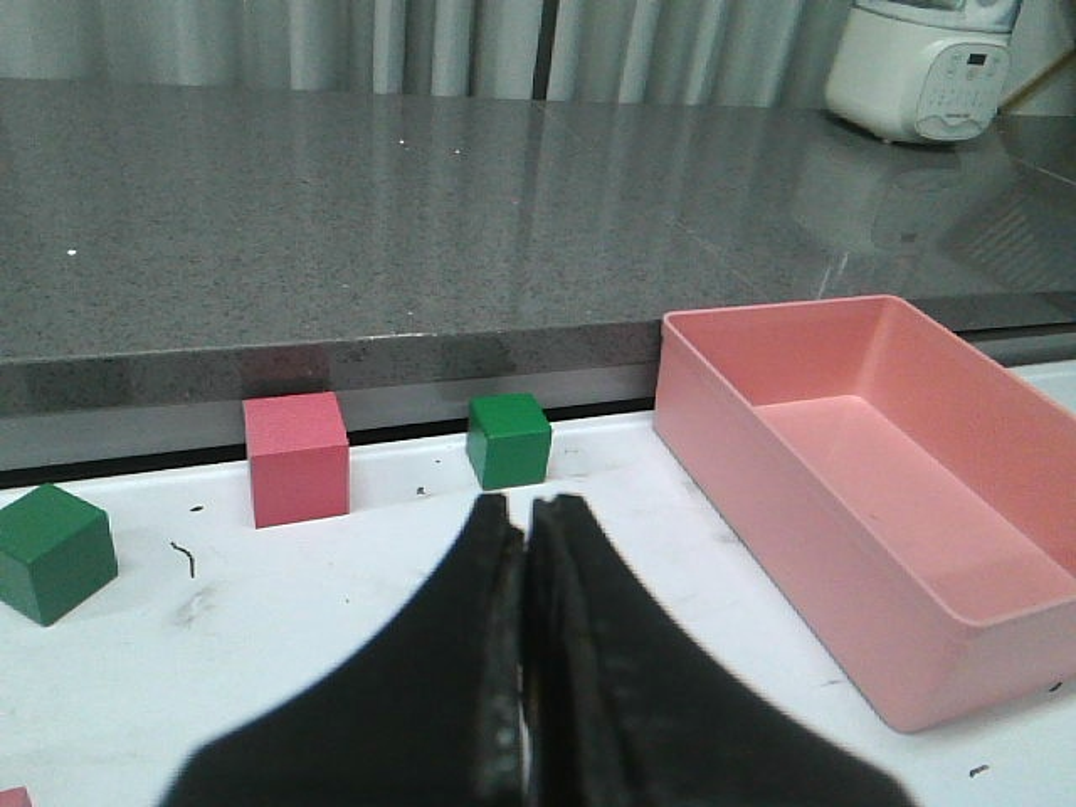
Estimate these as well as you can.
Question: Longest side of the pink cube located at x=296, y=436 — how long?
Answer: 8.3 centimeters or so.

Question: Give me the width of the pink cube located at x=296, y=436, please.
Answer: Just about 5.8 centimeters.

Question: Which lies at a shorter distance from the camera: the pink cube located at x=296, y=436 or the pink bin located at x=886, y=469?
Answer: Looks like the pink cube.

